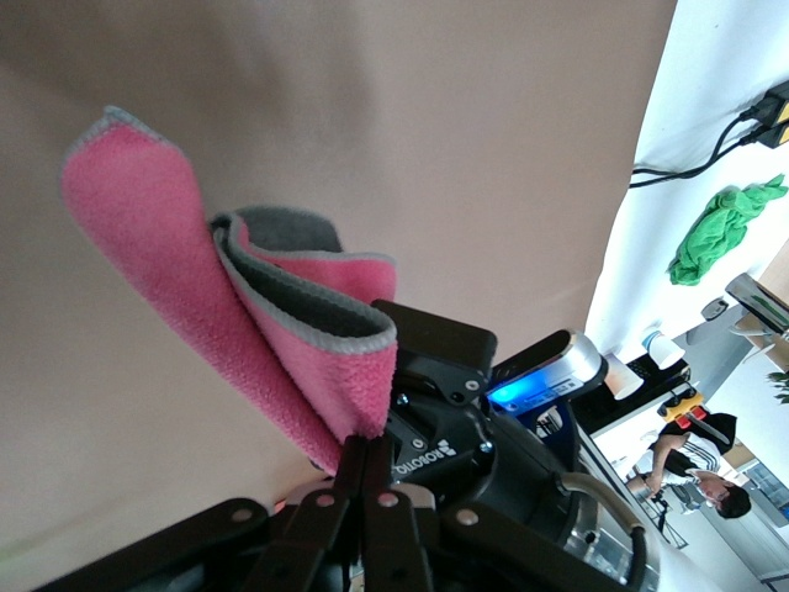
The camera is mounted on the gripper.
The length of the magenta cloth at [259, 289] is what? Use m.

0.131

